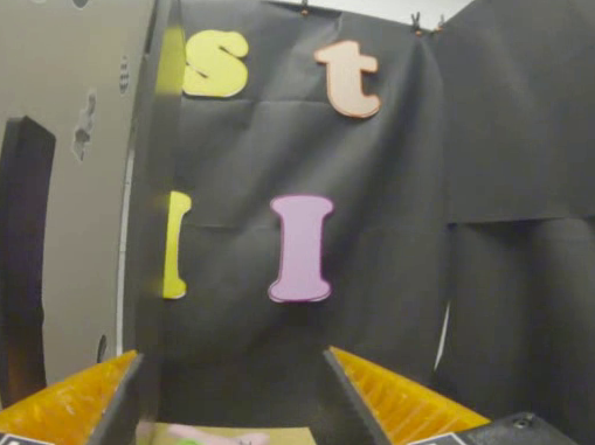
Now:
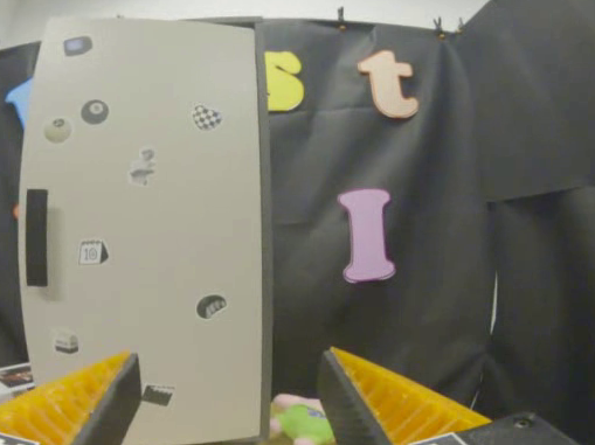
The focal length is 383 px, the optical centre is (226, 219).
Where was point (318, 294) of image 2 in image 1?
[235, 312]
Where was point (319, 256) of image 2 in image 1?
[242, 267]
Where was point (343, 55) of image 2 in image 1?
[299, 42]
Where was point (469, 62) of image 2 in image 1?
[445, 63]
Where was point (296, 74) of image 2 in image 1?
[241, 57]
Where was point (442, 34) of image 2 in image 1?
[419, 31]
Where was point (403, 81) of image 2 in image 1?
[366, 76]
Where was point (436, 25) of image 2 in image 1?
[413, 20]
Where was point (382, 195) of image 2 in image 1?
[324, 204]
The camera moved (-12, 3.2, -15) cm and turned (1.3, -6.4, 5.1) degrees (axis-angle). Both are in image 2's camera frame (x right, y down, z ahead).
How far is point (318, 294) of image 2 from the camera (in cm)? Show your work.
Same point in image 1: (235, 312)
Lens distortion: too large to triangulate
Depth by eye ≈ 112.3 cm
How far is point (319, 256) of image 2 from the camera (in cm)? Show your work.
Same point in image 1: (242, 267)
Lens distortion: too large to triangulate
Depth by eye ≈ 113.3 cm
